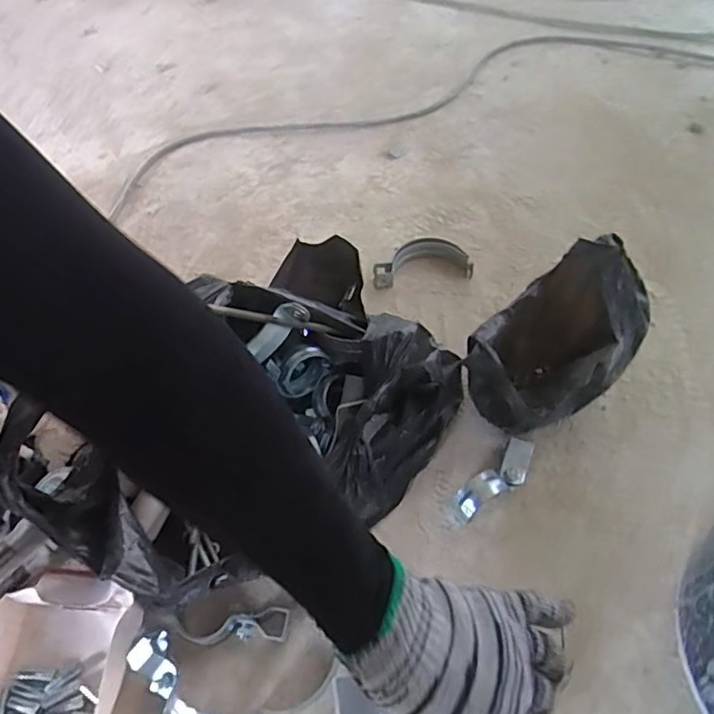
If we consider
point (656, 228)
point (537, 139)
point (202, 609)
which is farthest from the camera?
point (537, 139)

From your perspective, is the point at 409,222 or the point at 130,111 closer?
the point at 409,222

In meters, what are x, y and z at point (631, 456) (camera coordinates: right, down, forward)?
(0.277, 0.100, 0.570)

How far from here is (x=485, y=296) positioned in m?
0.697

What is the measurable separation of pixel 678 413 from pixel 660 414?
0.72 inches

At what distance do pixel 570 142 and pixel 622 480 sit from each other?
0.569 m

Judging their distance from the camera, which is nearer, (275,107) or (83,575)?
(83,575)

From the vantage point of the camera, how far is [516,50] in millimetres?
1099

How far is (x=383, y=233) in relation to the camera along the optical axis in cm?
77.9

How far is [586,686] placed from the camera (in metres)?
0.454

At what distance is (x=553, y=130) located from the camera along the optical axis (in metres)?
0.929

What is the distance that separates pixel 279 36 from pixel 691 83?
2.567ft

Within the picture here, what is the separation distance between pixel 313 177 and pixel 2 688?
71.4cm

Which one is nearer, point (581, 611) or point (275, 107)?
point (581, 611)

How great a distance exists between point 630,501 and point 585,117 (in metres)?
0.660

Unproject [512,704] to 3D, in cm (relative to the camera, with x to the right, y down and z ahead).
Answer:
(9.7, 21.8, 35.4)

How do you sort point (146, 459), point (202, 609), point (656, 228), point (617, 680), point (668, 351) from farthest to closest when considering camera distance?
point (656, 228) → point (668, 351) → point (202, 609) → point (617, 680) → point (146, 459)

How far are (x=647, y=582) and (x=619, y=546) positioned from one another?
0.036 metres

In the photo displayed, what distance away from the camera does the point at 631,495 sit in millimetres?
547

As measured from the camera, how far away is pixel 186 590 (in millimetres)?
463

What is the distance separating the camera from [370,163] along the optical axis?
0.867 metres

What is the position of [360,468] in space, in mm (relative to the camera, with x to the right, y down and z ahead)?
(3, 97, 493)

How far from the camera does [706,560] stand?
1.442ft
